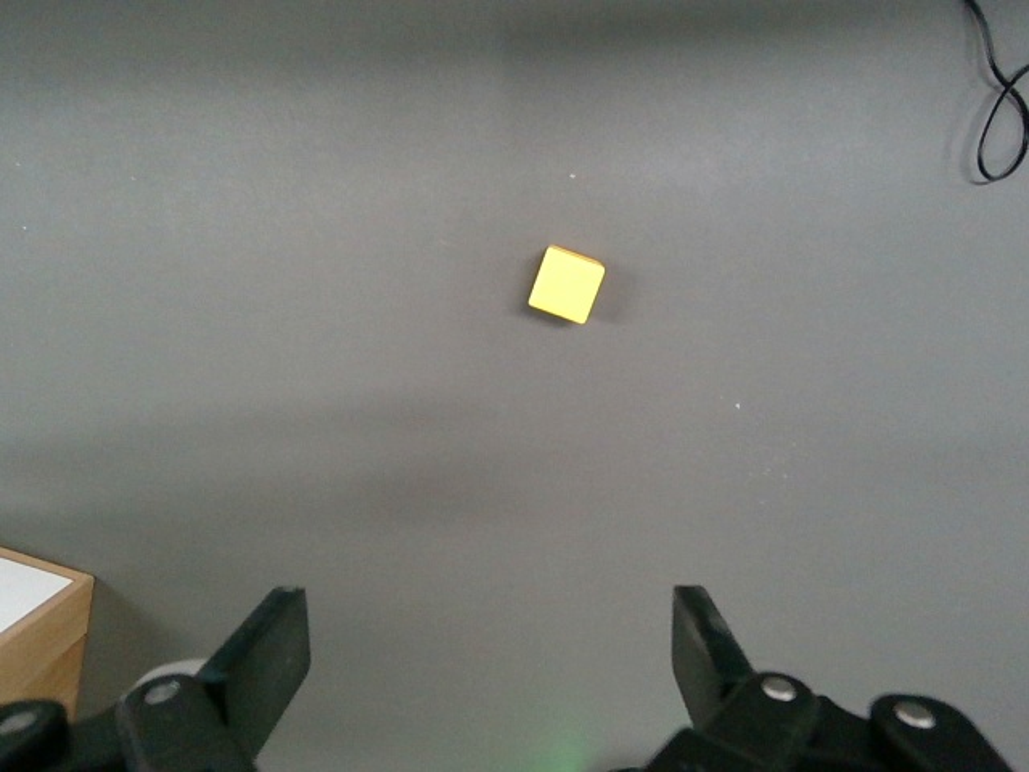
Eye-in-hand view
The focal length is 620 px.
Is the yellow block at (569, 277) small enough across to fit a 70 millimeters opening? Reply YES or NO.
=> YES.
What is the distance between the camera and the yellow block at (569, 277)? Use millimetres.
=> 508 millimeters.
